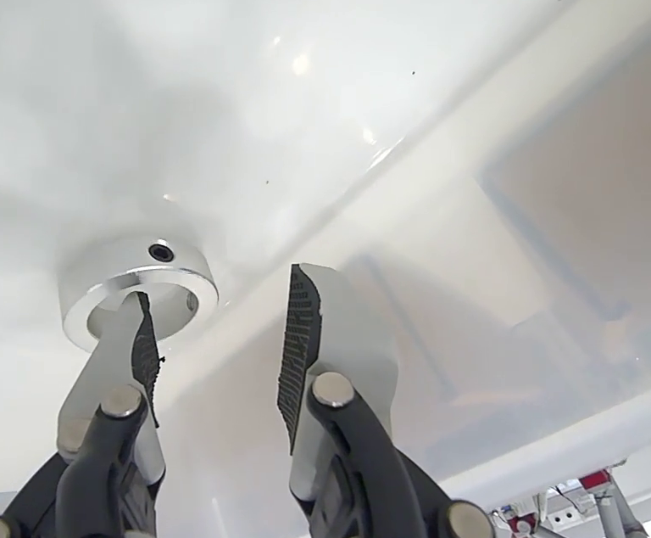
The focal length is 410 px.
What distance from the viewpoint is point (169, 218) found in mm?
119

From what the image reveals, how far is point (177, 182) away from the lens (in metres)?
0.110

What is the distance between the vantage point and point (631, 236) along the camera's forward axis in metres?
0.143

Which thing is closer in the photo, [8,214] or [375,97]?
[8,214]

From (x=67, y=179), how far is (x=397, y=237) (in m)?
0.130

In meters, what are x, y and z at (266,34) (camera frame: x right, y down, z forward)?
(-0.014, -0.052, 0.092)

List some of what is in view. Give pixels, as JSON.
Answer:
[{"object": "silver collar ring", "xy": [114, 267]}]

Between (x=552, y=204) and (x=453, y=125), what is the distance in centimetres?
4.8

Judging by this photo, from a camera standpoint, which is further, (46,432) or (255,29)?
(46,432)

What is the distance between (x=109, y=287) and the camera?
0.110 metres

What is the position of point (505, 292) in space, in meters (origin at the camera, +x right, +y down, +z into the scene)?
(0.064, 0.009, 0.160)

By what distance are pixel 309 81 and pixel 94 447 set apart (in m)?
0.097

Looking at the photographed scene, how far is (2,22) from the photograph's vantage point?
0.215 ft

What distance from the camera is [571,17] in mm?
130

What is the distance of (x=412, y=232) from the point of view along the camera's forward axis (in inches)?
7.30

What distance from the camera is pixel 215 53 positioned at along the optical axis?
0.293 feet

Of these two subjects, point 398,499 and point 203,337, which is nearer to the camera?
point 398,499

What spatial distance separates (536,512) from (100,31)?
390.9cm
